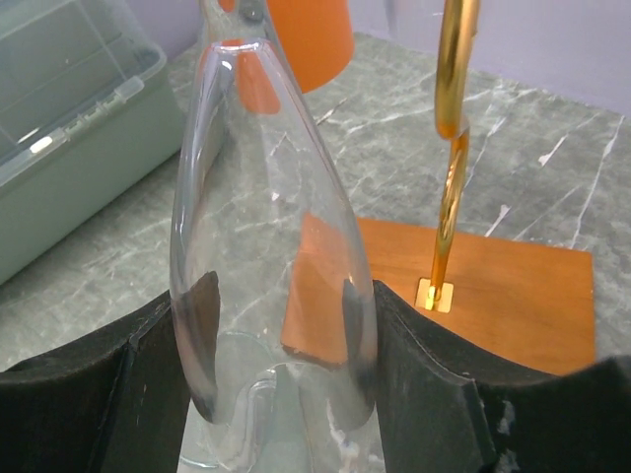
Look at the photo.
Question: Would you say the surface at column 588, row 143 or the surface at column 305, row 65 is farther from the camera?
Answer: the surface at column 588, row 143

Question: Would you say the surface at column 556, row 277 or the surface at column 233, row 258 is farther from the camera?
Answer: the surface at column 556, row 277

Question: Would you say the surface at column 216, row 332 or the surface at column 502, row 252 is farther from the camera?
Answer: the surface at column 502, row 252

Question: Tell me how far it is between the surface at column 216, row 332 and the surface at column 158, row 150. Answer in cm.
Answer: 39.3 centimetres

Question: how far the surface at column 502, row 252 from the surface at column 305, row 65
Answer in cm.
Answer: 21.3 centimetres

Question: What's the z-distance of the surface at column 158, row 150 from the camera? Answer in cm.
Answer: 46.1 centimetres

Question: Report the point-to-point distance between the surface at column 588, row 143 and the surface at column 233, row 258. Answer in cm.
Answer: 41.7 centimetres

